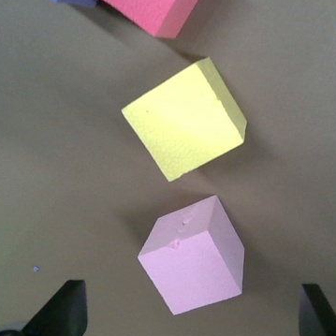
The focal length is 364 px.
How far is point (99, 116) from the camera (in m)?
0.304
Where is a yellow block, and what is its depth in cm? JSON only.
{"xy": [183, 119], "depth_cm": 23.3}
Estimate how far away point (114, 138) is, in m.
0.309
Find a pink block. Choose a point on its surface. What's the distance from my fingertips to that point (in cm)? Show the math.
Where the fingertips would meet: pixel (193, 301), depth ≈ 16.4 cm
Pink block: pixel (193, 255), depth ≈ 26.7 cm
Forward = object depth - fingertip depth = 26.7 - 16.4 = 10.3 cm
Right of the fingertips ≈ -0.7 cm
Down from the fingertips ≈ 0.5 cm
Total distance = √(forward² + right² + down²) = √(10.3² + (-0.7)² + 0.5²) = 10.3 cm
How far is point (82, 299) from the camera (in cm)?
14.8
